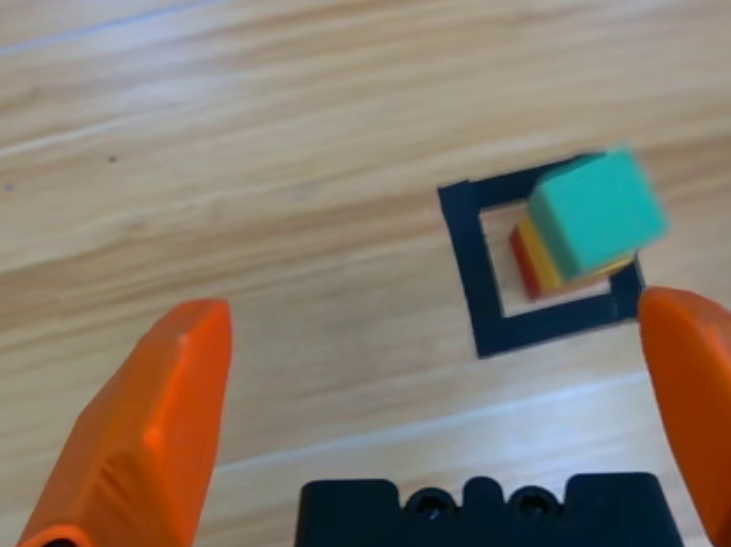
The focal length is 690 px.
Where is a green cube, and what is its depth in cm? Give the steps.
Position in the image: (596, 213)
Endpoints: (572, 163), (619, 258)
Span in pixels = sqrt((619 - 572)^2 + (258 - 163)^2) = 106 px
Actual span ≈ 4.3 cm
Depth = focal length * actual span / span in pixels = 690 * 4.3 / 106 = 28.0 cm
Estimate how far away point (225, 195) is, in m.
0.415
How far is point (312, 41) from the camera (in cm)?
42.8
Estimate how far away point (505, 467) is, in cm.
38.1
